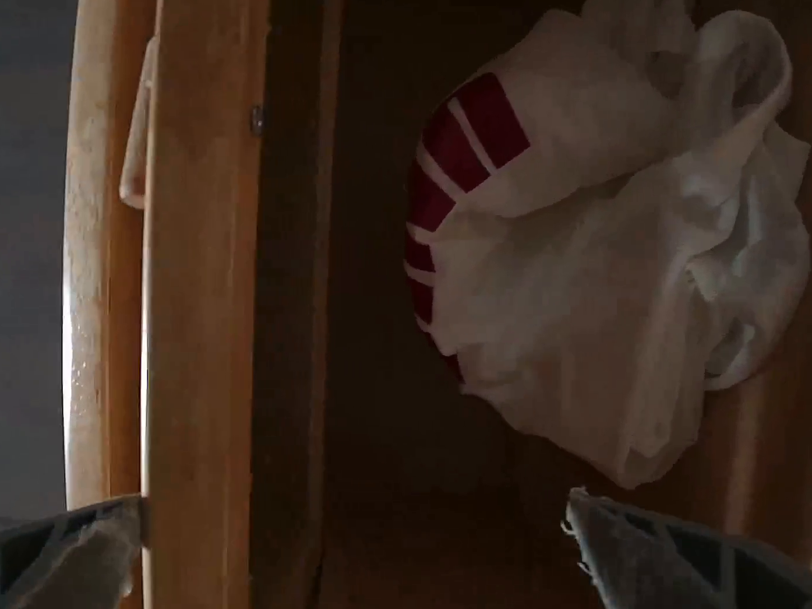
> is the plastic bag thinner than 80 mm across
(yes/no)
no
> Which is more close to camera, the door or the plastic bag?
The door.
